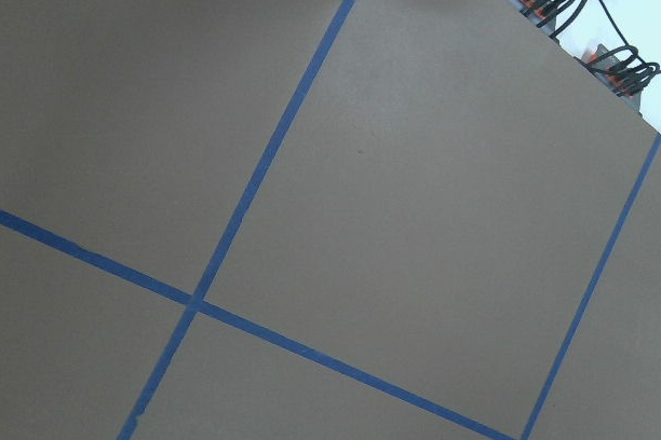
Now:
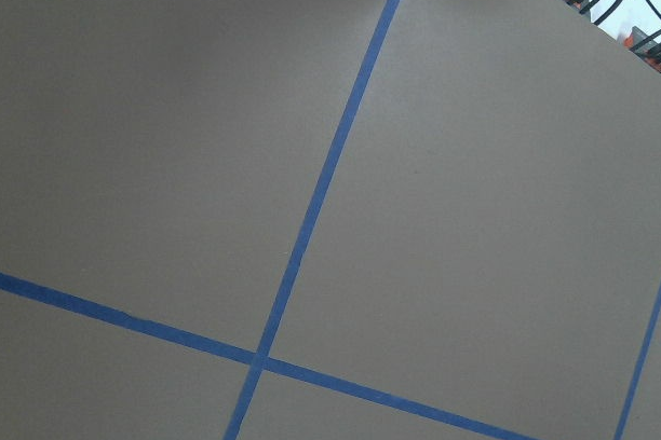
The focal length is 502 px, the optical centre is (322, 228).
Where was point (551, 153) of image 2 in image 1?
[491, 149]
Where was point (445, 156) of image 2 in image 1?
[388, 140]
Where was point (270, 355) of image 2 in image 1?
[205, 299]
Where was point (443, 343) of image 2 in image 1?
[369, 310]
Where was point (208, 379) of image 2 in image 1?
[146, 313]
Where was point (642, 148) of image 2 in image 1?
[582, 155]
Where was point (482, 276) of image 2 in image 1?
[413, 254]
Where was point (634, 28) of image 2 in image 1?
[599, 45]
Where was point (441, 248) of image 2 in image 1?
[376, 223]
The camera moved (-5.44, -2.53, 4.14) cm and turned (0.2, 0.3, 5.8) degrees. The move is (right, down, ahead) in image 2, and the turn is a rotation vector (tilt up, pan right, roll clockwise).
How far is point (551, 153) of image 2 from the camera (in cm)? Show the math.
Match in image 1: (491, 149)
Lens distortion: small
Corrected for the turn = (491, 149) rotated by (-0.2, -0.3, -5.8) degrees = (479, 134)
Disparity in x = 479 - 551 = -72 px
Pixels from centre = 479 - 322 = 157 px
Depth = (focal length × move right - pixels from centre × move ahead) / disparity = (502 × (-5.44) - 157 × 4.14) / (-72) = (-2730.88 - 649.98) / (-72) = -3380.86 / (-72) = 47.0 cm
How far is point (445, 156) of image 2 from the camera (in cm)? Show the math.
Match in image 1: (388, 140)
Lens distortion: small
Corrected for the turn = (388, 140) rotated by (-0.2, -0.3, -5.8) degrees = (376, 136)
Disparity in x = 376 - 445 = -69 px
Pixels from centre = 376 - 322 = 54 px
Depth = (focal length × move right - pixels from centre × move ahead) / disparity = (502 × (-5.44) - 54 × 4.14) / (-69) = (-2730.88 - 223.56) / (-69) = -2954.44 / (-69) = 42.8 cm
